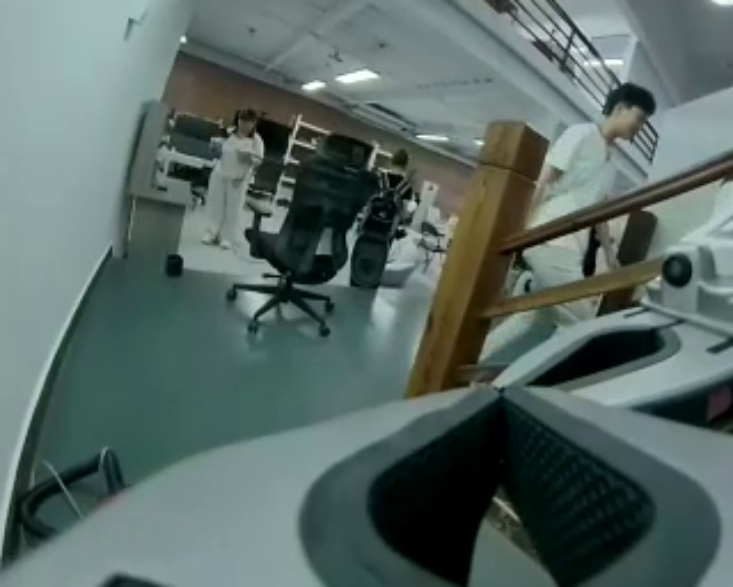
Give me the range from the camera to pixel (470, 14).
7.7 ft
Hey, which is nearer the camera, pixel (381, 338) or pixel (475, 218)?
pixel (475, 218)
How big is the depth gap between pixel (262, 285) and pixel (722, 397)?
7.5 ft
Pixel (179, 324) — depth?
6.3 ft
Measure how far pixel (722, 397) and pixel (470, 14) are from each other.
11.2 ft
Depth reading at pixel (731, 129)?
3.7 ft
